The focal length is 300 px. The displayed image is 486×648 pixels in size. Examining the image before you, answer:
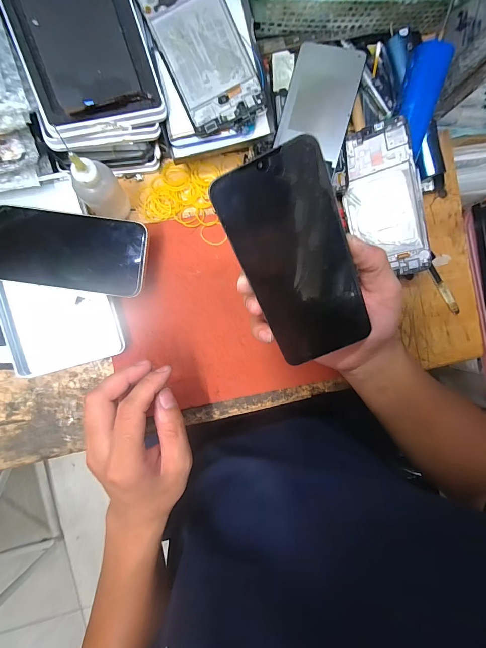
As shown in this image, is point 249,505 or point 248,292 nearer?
point 248,292

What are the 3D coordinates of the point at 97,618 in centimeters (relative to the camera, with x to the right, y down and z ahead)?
(-14.0, 28.4, 29.2)

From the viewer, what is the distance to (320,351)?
0.252 meters

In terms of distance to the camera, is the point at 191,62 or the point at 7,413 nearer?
the point at 191,62

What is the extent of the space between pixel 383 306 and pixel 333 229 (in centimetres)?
7.7

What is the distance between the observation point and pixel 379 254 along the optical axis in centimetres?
21.9

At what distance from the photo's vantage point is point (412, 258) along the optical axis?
0.321 m

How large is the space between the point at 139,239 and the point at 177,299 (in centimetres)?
7.5

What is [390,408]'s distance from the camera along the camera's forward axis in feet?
1.013

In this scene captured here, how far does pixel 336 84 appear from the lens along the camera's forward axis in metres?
0.312

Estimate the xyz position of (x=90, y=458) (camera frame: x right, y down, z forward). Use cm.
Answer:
(-11.5, 10.2, 22.9)

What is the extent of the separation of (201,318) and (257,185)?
0.171 meters

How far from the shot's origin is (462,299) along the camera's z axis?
1.220 ft

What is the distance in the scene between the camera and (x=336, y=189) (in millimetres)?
315

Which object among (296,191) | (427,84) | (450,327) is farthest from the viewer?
(450,327)

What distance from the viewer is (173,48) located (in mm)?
270

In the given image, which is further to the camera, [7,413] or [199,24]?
[7,413]

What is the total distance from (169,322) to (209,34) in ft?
0.875

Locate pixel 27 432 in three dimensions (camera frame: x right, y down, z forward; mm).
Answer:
(-224, 113, 314)

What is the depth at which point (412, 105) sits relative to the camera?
300 millimetres

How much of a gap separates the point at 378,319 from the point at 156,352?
22.2 cm

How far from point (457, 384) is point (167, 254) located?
495mm

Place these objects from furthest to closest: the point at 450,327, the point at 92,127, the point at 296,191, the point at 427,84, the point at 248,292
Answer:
the point at 450,327
the point at 427,84
the point at 92,127
the point at 248,292
the point at 296,191
